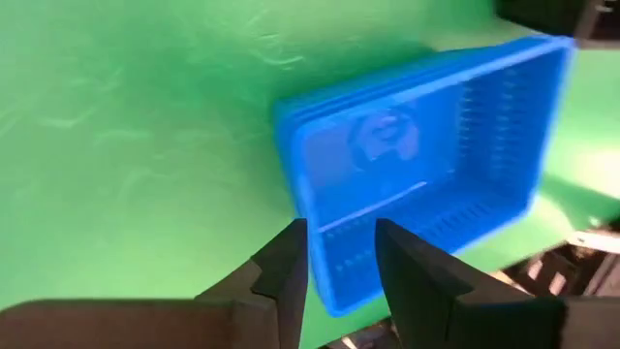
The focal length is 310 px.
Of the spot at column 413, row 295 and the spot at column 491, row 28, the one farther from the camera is the spot at column 491, row 28.
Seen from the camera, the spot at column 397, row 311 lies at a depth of 85 millimeters.
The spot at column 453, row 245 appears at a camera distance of 197 millimeters.
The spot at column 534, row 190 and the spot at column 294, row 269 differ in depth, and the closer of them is the spot at column 294, row 269.
